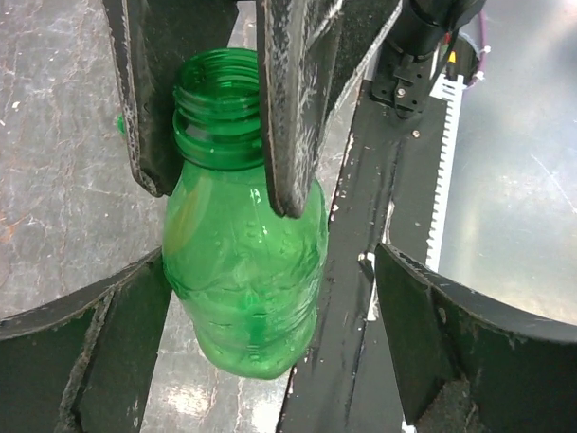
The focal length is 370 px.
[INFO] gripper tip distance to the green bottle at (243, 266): 1.7 in
